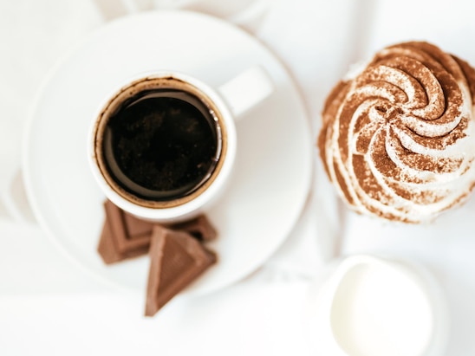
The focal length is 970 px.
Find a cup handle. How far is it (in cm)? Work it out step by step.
Pixel: (247, 90)
Edge pixels: (229, 105), (268, 74)
Apparent size = sqrt((268 - 229)^2 + (105 - 74)^2) = 50 px
Actual size ≈ 2.0 cm
Depth = focal length * actual size / apparent size = 970 * 2.0 / 50 = 38.8 cm
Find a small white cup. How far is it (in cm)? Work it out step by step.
Pixel: (216, 113)
Edge pixels: (105, 194), (266, 73)
Apparent size = sqrt((266 - 105)^2 + (194 - 73)^2) = 201 px
Actual size ≈ 8.2 cm
Depth = focal length * actual size / apparent size = 970 * 8.2 / 201 = 39.6 cm
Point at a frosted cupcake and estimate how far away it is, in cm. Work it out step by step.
Pixel: (406, 132)
Edge pixels: (363, 212), (448, 55)
Apparent size = sqrt((448 - 363)^2 + (212 - 55)^2) = 179 px
Actual size ≈ 7.2 cm
Depth = focal length * actual size / apparent size = 970 * 7.2 / 179 = 39.0 cm
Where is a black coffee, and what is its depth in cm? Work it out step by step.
Pixel: (161, 144)
Edge pixels: (107, 165), (216, 123)
Apparent size = sqrt((216 - 107)^2 + (165 - 123)^2) = 117 px
Actual size ≈ 4.9 cm
Depth = focal length * actual size / apparent size = 970 * 4.9 / 117 = 40.6 cm
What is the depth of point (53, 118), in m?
0.427
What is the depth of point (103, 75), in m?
0.428
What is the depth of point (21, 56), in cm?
44.3
